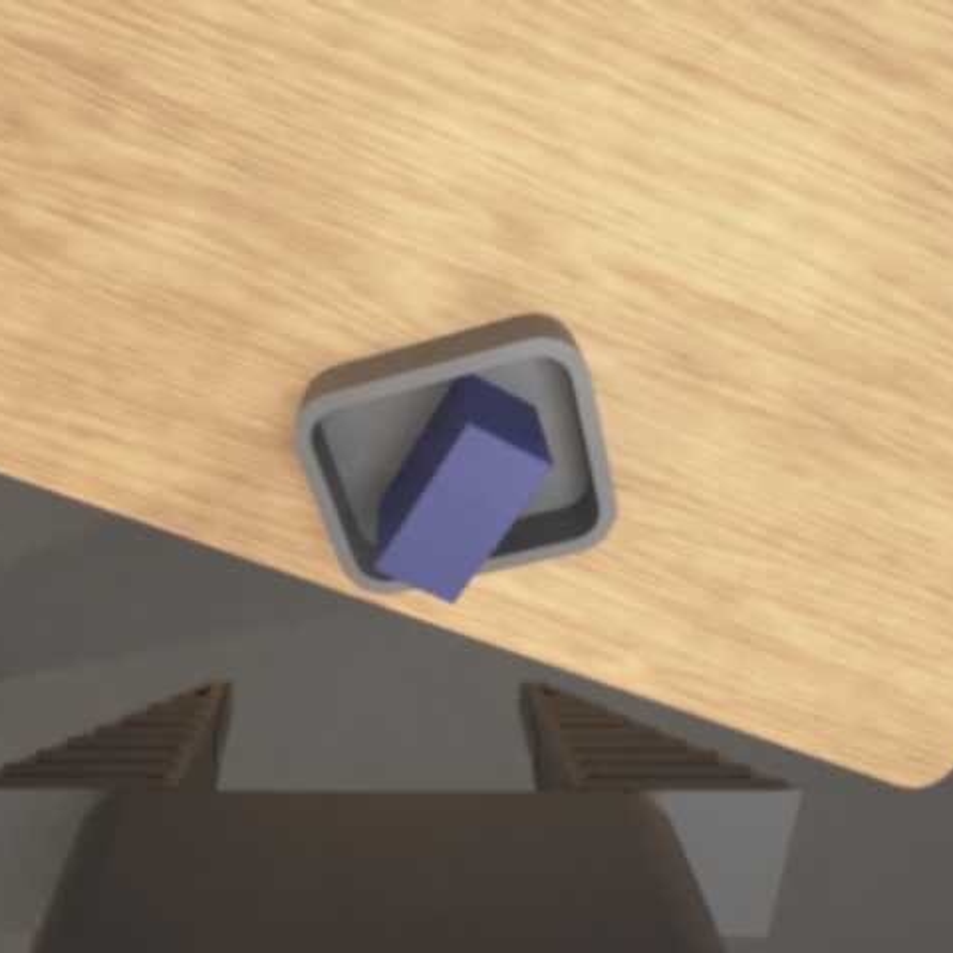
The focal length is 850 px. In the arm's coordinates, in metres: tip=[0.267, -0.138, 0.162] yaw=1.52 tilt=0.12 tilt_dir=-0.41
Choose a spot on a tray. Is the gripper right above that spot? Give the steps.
Tray: at (392, 425)
Spot straight below the gripper: (396, 344)
Error right in the picture ≈ -0.002 m
Error up in the picture ≈ -0.039 m
Picture right, in the arm's axes = (cos(yaw), sin(yaw)) = (cos(1.52), sin(1.52)) = (0.051, 0.999)
Picture up, in the arm's axes = (-sin(yaw), cos(yaw)) = (-0.999, 0.051)
Move = error right × picture right + error up × picture up = -0.002 × (0.051, 0.999) + (-0.039) × (-0.999, 0.051) = (0.039, -0.004) m
Goal = tip + move = (0.267, -0.138) + (0.039, -0.004) = (0.306, -0.142) m
Distance to move = √(0.039² + (-0.004)²) = 0.039 m
Lined up (within 0.02 m)? 0.039 ≥ 0.02, so no
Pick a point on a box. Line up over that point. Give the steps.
Box: at (461, 487)
Spot straight below the gripper: (396, 344)
Error right in the picture ≈ 0.028 m
Error up in the picture ≈ -0.038 m
Picture right, in the arm's axes = (cos(yaw), sin(yaw)) = (cos(1.52), sin(1.52)) = (0.051, 0.999)
Picture up, in the arm's axes = (-sin(yaw), cos(yaw)) = (-0.999, 0.051)
Move = error right × picture right + error up × picture up = 0.028 × (0.051, 0.999) + (-0.038) × (-0.999, 0.051) = (0.039, 0.026) m
Goal = tip + move = (0.267, -0.138) + (0.039, 0.026) = (0.306, -0.112) m
Distance to move = √(0.039² + 0.026²) = 0.047 m
Lined up already (within 0.02 m)? 0.047 ≥ 0.02, so no
